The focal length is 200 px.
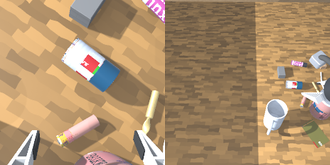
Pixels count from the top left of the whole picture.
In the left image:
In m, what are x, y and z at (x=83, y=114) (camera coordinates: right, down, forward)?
(0.000, 0.039, 0.240)

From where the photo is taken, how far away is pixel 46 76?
24.1cm

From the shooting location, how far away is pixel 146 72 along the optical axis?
0.861 ft

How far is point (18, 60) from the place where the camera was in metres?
0.24

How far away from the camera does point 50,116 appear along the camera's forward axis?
9.18 inches

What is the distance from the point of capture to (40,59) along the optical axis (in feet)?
0.80

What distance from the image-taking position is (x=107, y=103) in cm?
24.7

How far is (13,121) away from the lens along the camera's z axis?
0.740 ft

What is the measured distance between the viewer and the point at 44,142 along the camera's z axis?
22.7 centimetres

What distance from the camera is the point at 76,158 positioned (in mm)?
229
